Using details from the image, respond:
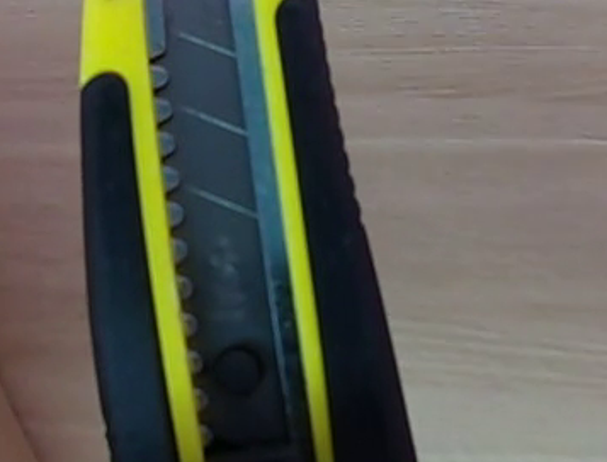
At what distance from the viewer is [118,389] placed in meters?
0.074

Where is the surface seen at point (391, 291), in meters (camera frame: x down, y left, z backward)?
(0.023, -0.034, -0.271)

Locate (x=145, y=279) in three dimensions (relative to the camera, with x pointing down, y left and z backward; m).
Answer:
(0.005, 0.017, -0.076)

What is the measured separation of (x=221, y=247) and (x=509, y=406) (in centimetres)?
20.6

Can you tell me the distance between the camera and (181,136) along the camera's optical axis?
0.268ft

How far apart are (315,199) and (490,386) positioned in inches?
7.93

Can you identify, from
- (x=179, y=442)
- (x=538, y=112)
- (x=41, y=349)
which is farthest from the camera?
(x=538, y=112)

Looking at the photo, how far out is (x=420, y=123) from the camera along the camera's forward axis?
292mm

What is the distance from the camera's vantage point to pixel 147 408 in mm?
73

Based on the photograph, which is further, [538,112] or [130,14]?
[538,112]

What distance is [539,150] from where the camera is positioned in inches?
11.26

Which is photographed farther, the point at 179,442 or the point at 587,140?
the point at 587,140

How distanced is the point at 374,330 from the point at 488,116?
233 millimetres

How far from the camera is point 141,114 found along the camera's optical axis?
0.079 metres

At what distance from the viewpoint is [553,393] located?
255 mm

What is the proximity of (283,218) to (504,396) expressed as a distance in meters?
0.204

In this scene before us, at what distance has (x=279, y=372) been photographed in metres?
0.077
